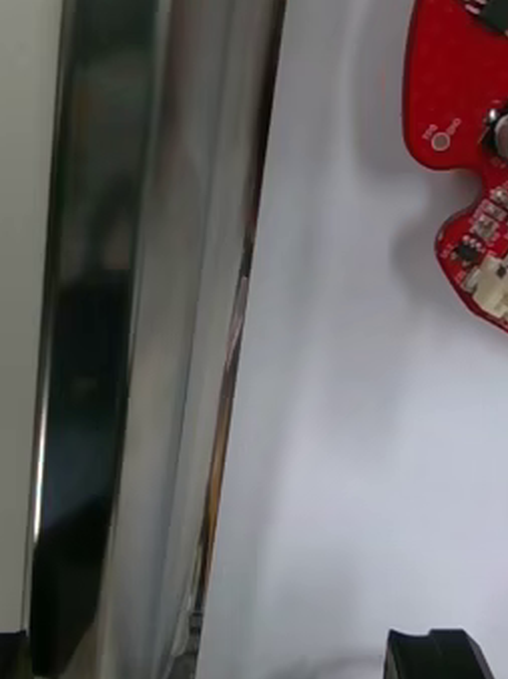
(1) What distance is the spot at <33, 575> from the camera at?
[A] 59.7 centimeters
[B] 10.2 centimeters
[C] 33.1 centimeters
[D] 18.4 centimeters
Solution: B
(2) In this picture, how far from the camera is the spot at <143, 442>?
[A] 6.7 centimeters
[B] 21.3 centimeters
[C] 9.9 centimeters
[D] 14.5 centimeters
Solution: C
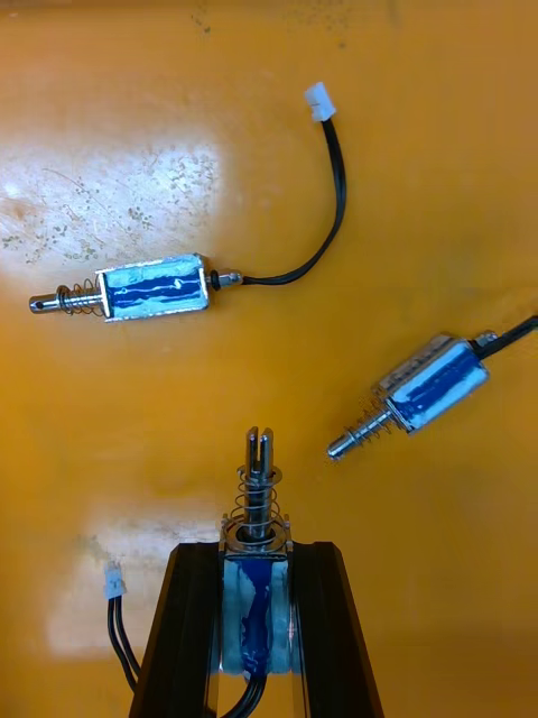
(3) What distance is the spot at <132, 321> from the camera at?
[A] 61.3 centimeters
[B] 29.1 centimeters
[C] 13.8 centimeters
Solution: C
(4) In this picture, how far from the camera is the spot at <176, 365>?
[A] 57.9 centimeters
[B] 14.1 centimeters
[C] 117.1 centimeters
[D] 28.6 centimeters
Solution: B
